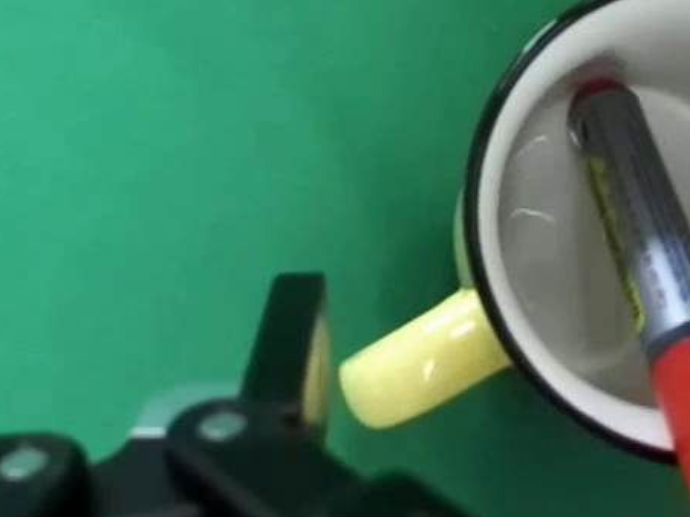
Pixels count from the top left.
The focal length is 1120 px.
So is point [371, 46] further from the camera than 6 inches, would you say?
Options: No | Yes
Yes
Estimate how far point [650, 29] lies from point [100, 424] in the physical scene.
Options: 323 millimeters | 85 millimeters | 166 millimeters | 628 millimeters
166 millimeters
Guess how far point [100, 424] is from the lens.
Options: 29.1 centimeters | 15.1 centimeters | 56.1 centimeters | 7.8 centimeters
29.1 centimeters
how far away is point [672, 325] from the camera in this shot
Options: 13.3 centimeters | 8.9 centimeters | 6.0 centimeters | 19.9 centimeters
19.9 centimeters
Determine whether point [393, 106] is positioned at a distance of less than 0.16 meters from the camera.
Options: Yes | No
No
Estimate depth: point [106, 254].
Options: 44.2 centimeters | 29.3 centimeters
29.3 centimeters
